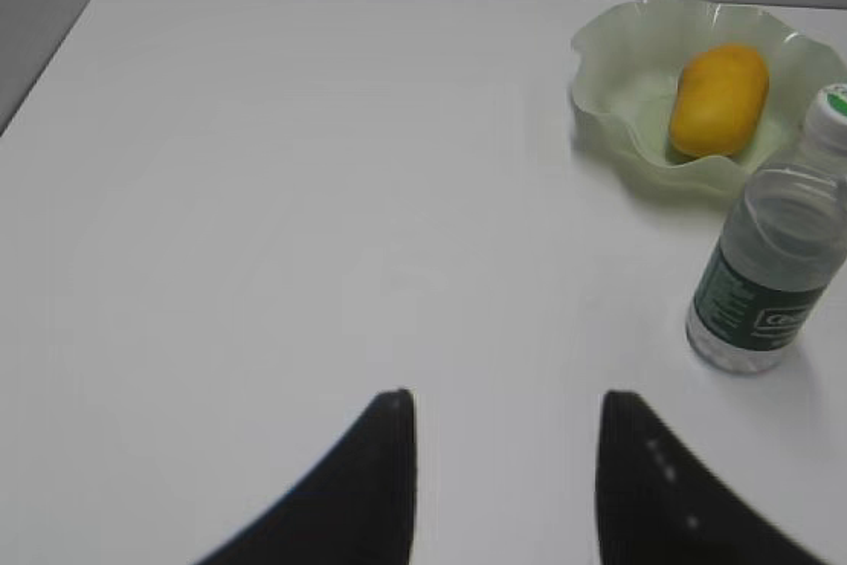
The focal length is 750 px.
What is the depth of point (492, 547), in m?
0.350
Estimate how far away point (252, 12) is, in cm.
64.4
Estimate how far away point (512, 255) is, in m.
0.475
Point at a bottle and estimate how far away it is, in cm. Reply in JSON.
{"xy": [791, 226], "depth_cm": 34.9}
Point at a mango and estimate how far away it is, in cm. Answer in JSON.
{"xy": [724, 84], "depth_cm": 53.3}
